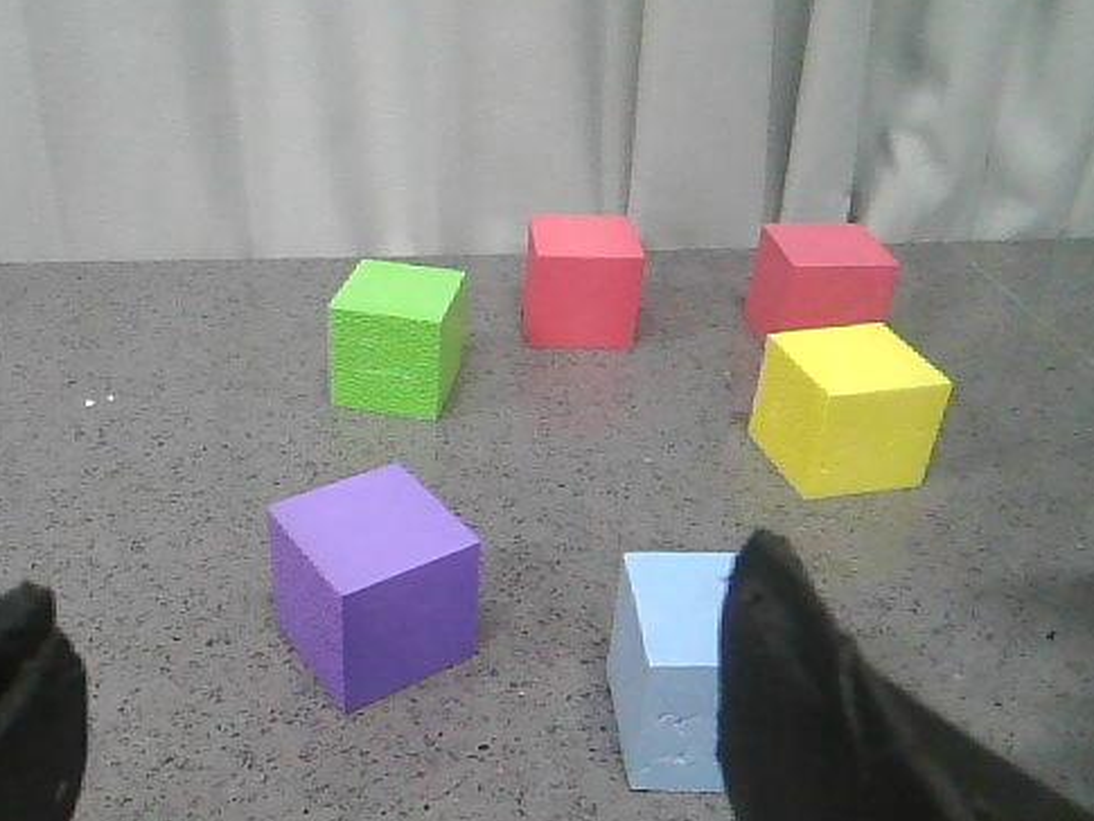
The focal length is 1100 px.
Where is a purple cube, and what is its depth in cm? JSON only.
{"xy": [375, 562], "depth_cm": 39.7}
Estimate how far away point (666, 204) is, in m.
0.76
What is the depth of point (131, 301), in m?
0.69
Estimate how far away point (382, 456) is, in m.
0.56
